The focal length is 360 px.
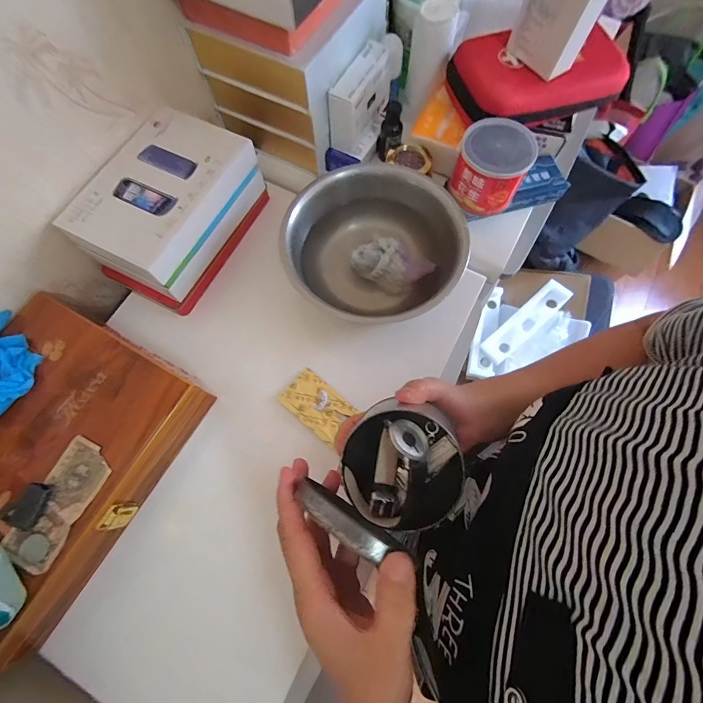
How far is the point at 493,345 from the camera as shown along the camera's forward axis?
3.786 ft

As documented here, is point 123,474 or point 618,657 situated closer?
point 618,657

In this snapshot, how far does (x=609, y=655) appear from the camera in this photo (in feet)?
0.538

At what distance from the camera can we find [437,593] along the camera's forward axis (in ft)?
0.900

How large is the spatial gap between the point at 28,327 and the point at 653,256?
1650mm

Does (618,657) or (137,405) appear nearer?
(618,657)

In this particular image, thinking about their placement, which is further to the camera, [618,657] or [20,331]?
[20,331]

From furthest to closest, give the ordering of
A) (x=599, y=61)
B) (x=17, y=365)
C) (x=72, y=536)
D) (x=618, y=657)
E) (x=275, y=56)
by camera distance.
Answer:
(x=599, y=61) → (x=275, y=56) → (x=17, y=365) → (x=72, y=536) → (x=618, y=657)

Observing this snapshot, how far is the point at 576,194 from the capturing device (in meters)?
1.002

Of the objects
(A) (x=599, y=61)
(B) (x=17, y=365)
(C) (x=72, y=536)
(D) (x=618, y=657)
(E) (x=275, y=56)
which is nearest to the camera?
(D) (x=618, y=657)

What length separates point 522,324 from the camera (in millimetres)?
1150

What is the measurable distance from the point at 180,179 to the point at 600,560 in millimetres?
485

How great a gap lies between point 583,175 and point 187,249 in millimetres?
1052

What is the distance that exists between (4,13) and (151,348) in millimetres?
307

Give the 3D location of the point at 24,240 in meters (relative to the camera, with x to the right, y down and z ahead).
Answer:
(-0.336, -0.114, 0.369)

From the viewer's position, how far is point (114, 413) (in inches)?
13.69

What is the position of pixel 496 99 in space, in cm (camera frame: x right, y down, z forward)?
(17.3, -30.2, 43.0)

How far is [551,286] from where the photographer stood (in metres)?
1.140

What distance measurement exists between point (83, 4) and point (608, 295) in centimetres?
144.9

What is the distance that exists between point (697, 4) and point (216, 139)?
174.8 centimetres

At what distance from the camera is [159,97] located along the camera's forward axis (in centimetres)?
42.2

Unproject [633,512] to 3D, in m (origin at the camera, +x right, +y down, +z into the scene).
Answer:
(0.151, 0.086, 0.192)

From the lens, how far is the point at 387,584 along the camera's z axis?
19.2cm
